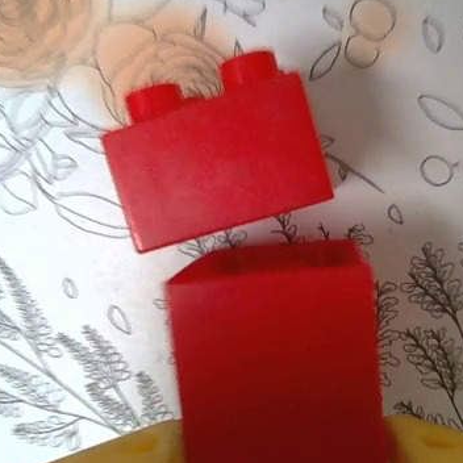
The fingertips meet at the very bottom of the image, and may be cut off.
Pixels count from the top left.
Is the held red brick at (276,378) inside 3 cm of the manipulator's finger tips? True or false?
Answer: true
